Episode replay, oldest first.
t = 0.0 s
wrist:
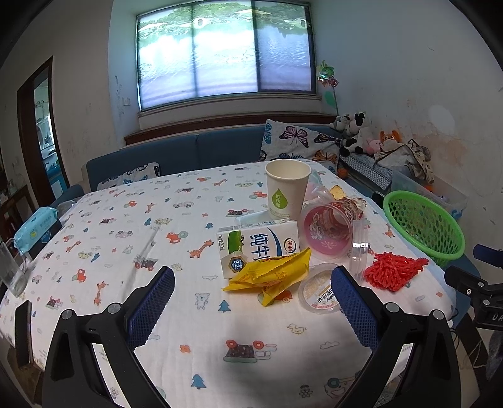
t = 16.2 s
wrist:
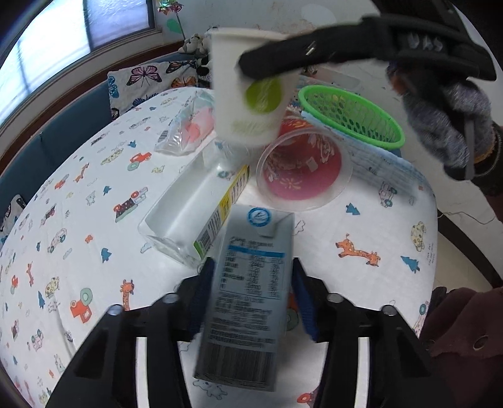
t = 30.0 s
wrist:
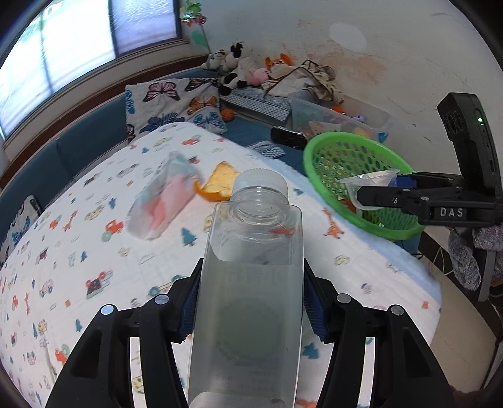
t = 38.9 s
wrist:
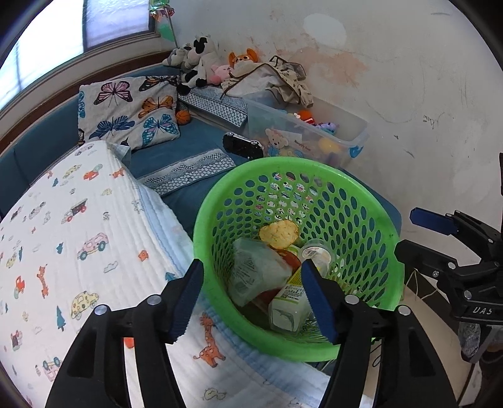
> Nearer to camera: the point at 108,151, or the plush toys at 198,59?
The point at 108,151, I think.
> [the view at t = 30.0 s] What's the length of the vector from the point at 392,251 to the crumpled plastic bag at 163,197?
Best guess: 0.31 meters.
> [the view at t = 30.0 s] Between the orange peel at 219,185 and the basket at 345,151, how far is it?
~0.30 meters
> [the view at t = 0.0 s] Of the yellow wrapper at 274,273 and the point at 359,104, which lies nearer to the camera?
I'd say the yellow wrapper at 274,273.
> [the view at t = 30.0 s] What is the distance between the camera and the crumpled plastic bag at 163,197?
The crumpled plastic bag at 163,197 sits about 0.24 meters away.
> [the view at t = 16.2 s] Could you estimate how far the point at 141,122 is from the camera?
The camera is 0.34 meters from the point at 141,122.
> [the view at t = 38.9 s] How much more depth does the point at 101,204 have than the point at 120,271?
The point at 101,204 is 0.05 meters farther back.
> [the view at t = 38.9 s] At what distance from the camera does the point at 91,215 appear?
The depth is 0.20 meters.
